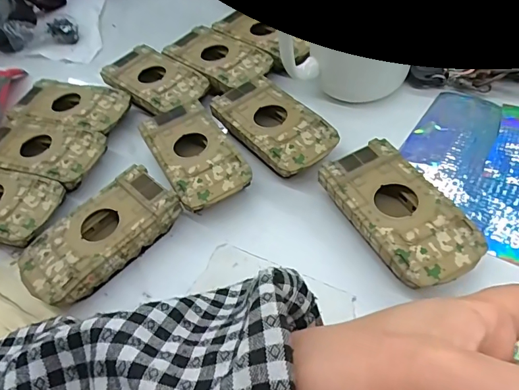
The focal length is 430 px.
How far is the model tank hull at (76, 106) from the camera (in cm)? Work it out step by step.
Endpoints: (7, 116), (130, 96)
Physical size ~ 10.4 cm
Apparent size = sqrt((130 - 7)**2 + (116 - 96)**2) = 125 px
Distance from the camera = focal length * physical size / apparent size = 430 * 10.4 / 125 = 35.8 cm
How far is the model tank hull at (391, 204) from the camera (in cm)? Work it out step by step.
Endpoints: (347, 154), (459, 276)
Physical size ~ 9.7 cm
Apparent size = sqrt((459 - 347)**2 + (276 - 154)**2) = 166 px
Distance from the camera = focal length * physical size / apparent size = 430 * 9.7 / 166 = 25.1 cm
